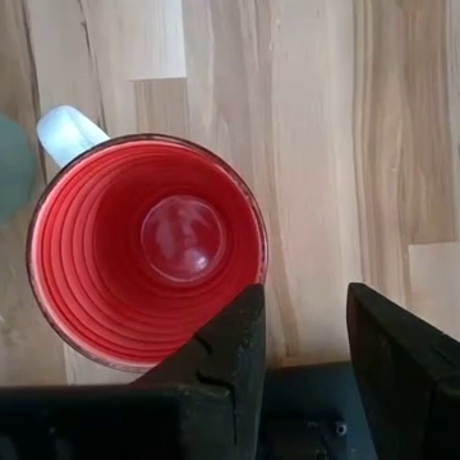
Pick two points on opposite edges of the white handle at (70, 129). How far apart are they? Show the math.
Actual span ≈ 2.1 cm
Opposite edges: (42, 146), (88, 119)
Apparent span = √((88 − 42)² + (146 − 119)²) = 53 px
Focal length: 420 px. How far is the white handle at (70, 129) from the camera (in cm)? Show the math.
Distance from the camera = focal length × actual span / apparent span = 420 × 2.1 / 53 = 16.6 cm
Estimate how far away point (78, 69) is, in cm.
24.4
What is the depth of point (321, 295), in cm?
26.2
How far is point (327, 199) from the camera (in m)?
0.259
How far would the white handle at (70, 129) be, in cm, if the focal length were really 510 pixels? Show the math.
Distance from the camera = focal length × actual span / apparent span = 510 × 2.1 / 53 = 20.2 cm
